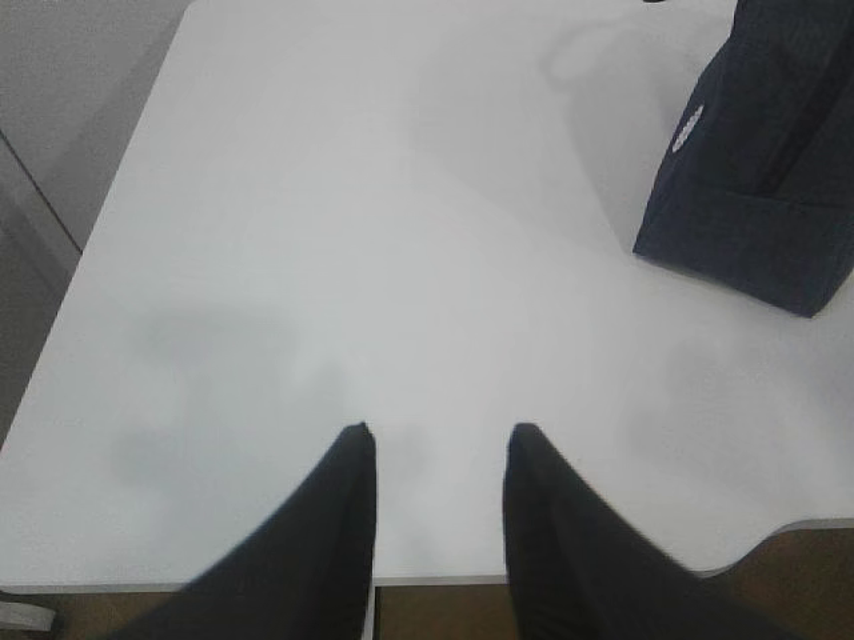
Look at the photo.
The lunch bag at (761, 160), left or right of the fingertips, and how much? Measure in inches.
right 5.3 inches
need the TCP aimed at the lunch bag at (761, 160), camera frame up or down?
up
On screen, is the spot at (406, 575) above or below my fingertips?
below
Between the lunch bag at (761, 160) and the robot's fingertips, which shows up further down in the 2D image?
the robot's fingertips
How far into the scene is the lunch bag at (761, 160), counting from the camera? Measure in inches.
about 10.8 inches
